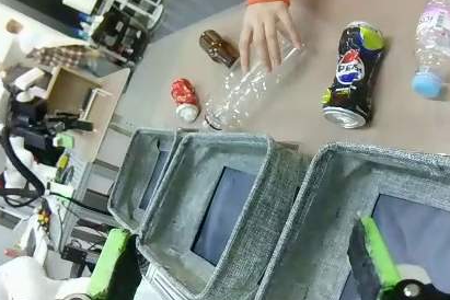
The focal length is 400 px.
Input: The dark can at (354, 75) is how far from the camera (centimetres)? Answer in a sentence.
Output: Along the camera's viewing axis, the dark can at (354, 75) is 46.6 centimetres out.
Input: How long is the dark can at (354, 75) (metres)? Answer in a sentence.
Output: The maximum extent of the dark can at (354, 75) is roughly 0.137 metres.
